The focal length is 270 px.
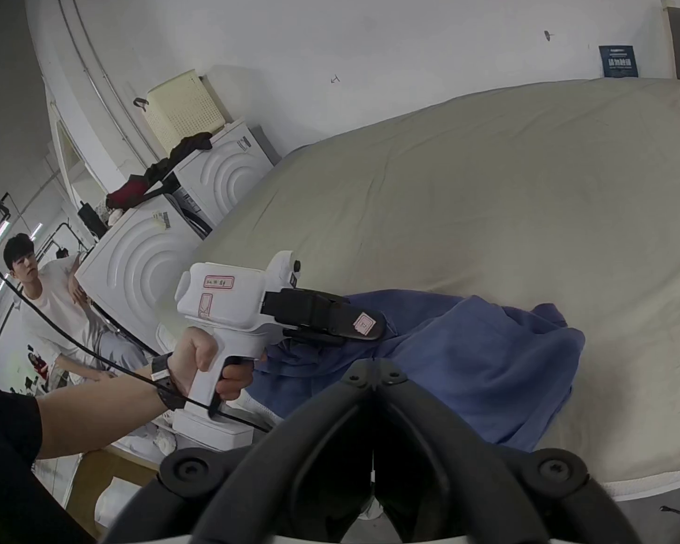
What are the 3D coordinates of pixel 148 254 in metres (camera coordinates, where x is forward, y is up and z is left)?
(0.969, 0.059, 0.838)

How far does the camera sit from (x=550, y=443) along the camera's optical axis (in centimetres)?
14.9

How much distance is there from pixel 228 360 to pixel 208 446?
9.6 centimetres

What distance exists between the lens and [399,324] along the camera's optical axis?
30.6 cm

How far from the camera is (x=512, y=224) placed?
1.044ft

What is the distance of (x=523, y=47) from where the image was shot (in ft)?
1.904

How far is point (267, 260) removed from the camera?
0.615 m

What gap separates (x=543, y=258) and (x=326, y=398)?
313mm

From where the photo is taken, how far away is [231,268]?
26.7 centimetres

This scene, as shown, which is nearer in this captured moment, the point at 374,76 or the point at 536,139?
the point at 536,139

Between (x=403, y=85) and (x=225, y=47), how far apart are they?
3.537 feet

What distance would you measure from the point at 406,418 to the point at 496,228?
1.139 ft

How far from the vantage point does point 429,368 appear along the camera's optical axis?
206mm

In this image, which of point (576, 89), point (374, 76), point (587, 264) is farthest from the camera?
point (374, 76)

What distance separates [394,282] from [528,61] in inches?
41.50

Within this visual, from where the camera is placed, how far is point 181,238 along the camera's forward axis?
3.582 feet

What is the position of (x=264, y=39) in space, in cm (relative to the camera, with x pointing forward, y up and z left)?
(97.8, 116.8, 43.2)

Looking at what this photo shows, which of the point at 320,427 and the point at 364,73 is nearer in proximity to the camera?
the point at 320,427

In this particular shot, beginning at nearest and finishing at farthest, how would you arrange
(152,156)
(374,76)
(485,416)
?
1. (485,416)
2. (374,76)
3. (152,156)

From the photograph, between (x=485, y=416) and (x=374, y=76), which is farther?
(x=374, y=76)

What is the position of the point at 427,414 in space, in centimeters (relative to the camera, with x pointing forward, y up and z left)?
(6.9, -4.3, -2.5)

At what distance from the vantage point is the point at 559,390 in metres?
0.124

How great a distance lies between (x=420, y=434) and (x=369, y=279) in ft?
1.119
